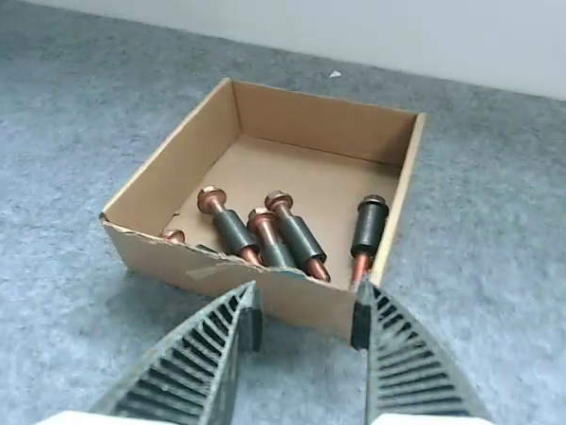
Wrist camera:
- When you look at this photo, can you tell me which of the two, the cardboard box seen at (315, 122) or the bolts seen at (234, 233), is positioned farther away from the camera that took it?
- The cardboard box, by depth.
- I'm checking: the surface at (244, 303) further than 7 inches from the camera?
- No.
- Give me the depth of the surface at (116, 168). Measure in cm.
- It's about 34.4 centimeters away.
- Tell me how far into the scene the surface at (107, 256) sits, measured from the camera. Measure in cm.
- Roughly 28.3 centimeters from the viewpoint.
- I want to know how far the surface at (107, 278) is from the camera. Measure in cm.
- It's roughly 27.0 centimeters from the lens.
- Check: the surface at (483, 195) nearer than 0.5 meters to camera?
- Yes.
